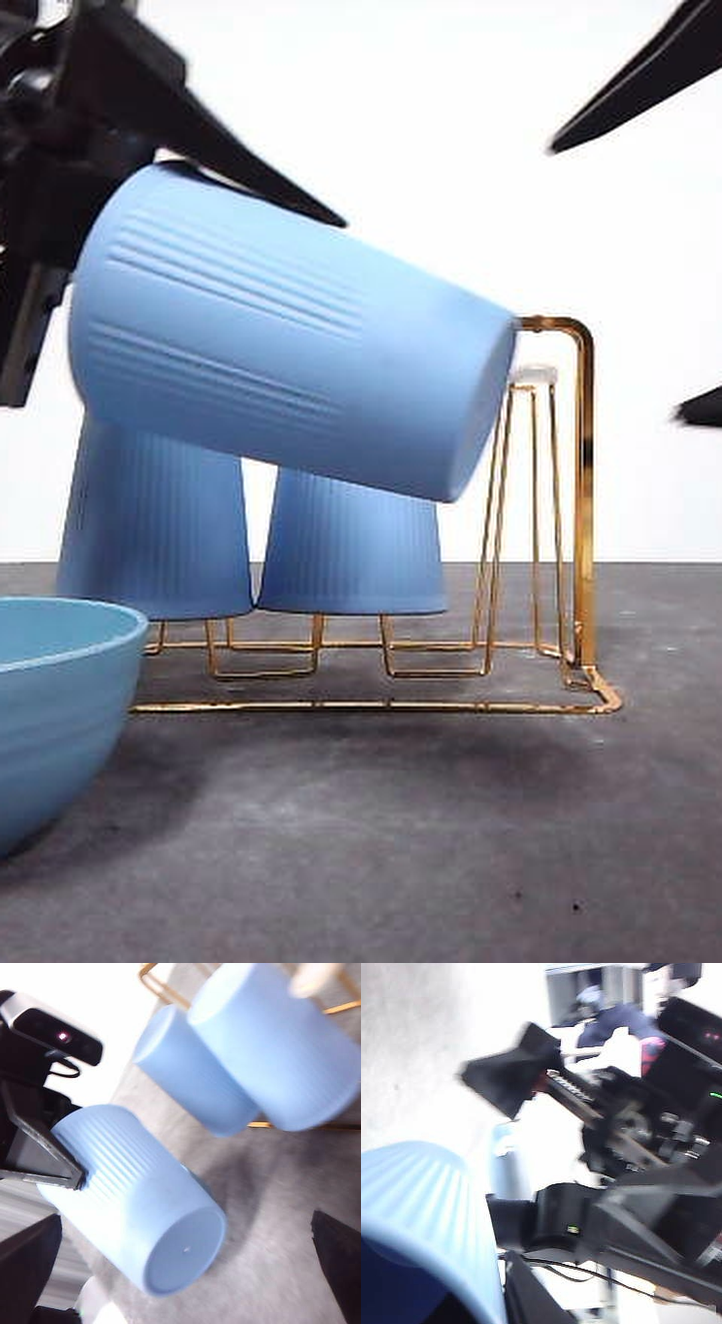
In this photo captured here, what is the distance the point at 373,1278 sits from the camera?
15.8 cm

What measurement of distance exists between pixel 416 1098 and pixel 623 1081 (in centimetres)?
19.6

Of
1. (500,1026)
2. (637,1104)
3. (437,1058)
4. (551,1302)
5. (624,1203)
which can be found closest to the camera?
(551,1302)

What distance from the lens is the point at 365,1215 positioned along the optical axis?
0.073 m

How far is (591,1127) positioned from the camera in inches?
11.36

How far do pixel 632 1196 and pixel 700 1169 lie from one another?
36 mm

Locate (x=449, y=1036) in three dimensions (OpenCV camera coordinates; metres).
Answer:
(-0.097, -0.112, 0.459)

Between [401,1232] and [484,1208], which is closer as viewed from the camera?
[401,1232]

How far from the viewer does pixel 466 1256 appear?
0.081 m

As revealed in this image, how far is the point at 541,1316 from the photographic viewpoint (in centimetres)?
8.5

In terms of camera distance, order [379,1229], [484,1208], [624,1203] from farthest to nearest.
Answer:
[624,1203], [484,1208], [379,1229]

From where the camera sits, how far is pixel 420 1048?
40.4 centimetres

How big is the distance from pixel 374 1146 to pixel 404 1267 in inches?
7.43

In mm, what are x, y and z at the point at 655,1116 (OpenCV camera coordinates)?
(71, -16, 285)

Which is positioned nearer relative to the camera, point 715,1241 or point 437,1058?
point 715,1241

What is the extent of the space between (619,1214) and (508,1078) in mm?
114

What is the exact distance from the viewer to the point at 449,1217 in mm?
93

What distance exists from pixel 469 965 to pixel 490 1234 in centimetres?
45.4

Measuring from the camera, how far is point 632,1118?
0.922 ft

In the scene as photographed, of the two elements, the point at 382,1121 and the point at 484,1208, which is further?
the point at 382,1121

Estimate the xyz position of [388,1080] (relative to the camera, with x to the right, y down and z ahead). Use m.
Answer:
(-0.126, -0.052, 0.356)

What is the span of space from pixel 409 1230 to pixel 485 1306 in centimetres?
1.8

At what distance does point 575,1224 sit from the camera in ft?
1.248
